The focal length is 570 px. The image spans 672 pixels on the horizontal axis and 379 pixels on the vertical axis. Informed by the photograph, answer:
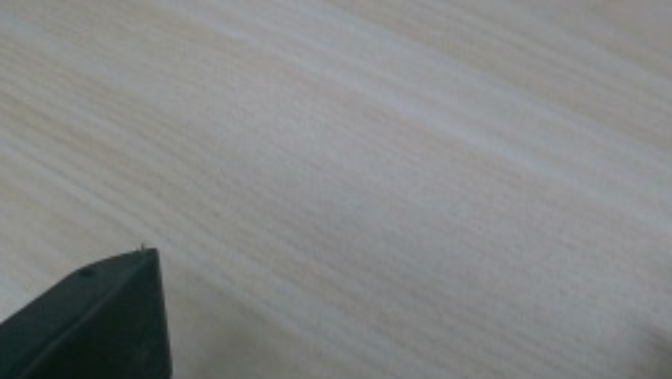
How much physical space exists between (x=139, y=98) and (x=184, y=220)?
1.39 inches

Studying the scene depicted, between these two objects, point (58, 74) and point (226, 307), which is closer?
point (226, 307)

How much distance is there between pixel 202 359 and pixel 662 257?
89 mm

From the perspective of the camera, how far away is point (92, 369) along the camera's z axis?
68 millimetres

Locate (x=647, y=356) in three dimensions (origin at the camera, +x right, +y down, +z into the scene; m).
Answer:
(0.055, 0.030, 0.094)

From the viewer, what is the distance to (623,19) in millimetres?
135

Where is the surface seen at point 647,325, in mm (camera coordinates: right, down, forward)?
(57, 25, 97)

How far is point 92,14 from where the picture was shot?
15.2 centimetres

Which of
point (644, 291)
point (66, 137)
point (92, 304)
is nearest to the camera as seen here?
point (92, 304)

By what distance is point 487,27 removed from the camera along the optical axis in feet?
0.451

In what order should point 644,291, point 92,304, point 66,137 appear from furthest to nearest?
point 66,137 > point 644,291 > point 92,304

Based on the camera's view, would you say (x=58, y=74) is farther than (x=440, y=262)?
Yes

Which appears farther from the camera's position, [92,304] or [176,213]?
[176,213]

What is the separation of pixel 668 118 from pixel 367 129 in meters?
0.066

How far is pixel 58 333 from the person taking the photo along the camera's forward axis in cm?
6.4

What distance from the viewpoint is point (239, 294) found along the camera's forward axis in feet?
0.357

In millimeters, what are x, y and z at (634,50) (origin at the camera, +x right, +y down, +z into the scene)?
(70, -33, 130)

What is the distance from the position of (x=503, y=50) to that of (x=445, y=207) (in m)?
0.045

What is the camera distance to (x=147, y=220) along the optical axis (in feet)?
0.391

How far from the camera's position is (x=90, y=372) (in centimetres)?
6.8

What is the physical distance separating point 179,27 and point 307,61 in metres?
0.034

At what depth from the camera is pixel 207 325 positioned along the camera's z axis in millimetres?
106

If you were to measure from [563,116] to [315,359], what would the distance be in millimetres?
74
